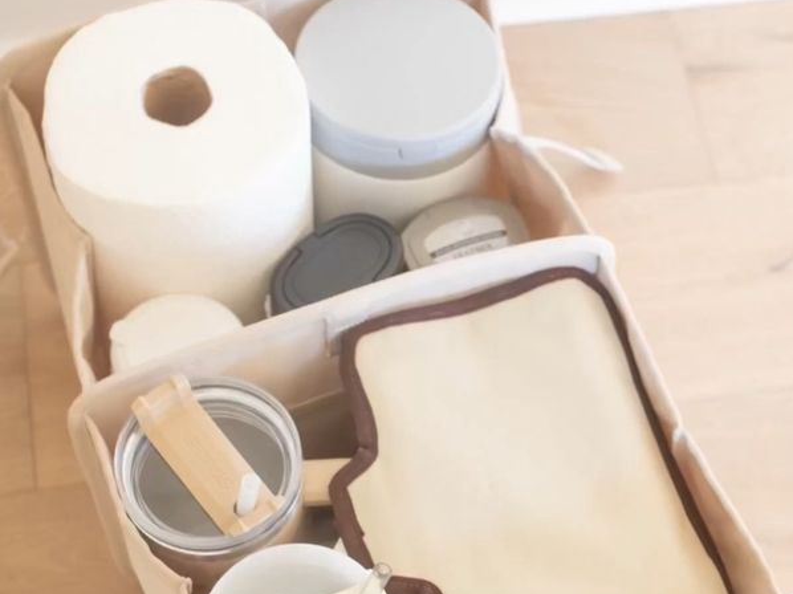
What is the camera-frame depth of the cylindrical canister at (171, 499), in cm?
81.9
